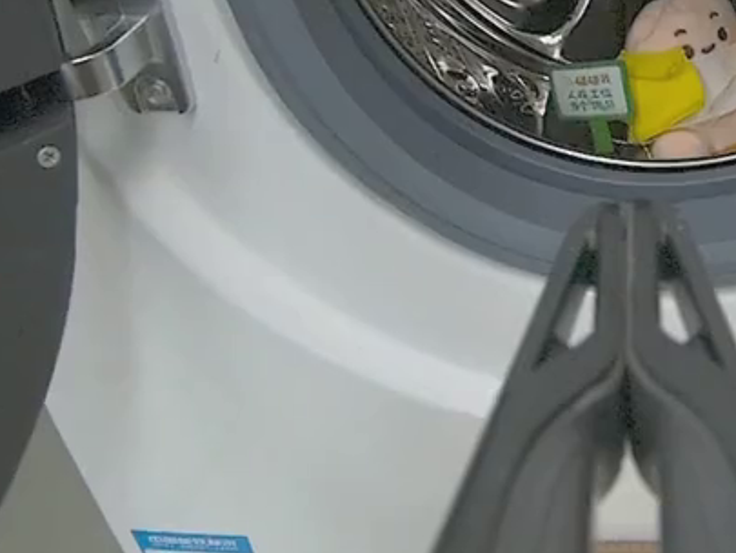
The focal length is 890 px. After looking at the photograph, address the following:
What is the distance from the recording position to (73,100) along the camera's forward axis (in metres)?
0.364

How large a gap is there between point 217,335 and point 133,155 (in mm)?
94

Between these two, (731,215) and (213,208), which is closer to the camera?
(731,215)

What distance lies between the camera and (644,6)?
50.9cm

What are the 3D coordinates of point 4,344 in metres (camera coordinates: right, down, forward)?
(-0.126, 0.023, 0.377)

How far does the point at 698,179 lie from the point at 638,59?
106 millimetres

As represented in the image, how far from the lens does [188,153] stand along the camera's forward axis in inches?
16.56

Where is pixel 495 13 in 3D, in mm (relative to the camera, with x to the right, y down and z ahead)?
(66, -145, 489)

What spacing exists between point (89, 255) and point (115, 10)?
119mm

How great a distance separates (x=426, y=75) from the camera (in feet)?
1.515

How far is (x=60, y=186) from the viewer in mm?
366

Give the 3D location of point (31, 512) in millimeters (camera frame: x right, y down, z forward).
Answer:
(-245, 176, 802)

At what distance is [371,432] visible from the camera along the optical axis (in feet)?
1.569

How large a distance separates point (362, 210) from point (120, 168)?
0.100 meters

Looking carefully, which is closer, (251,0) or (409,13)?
(251,0)

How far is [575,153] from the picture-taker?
46.6cm

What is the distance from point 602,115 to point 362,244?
0.578ft

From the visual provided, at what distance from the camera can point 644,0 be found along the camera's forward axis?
1.670ft

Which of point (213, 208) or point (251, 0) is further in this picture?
point (213, 208)

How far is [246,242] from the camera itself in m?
0.444
